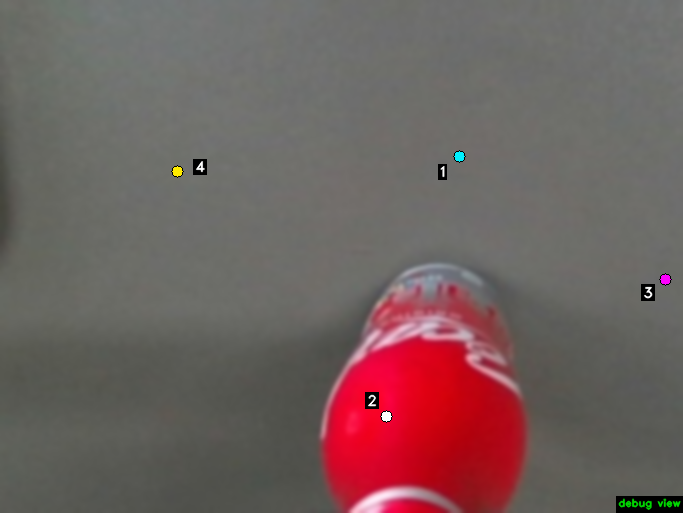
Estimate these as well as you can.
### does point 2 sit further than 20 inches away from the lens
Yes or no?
no

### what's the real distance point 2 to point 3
About 6.3 inches, straight-line.

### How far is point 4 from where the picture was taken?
Somewhere near 11.9 inches.

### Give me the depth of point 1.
11.3 inches.

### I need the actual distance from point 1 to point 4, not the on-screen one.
approx 4.1 inches

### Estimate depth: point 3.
Close to 11.1 inches.

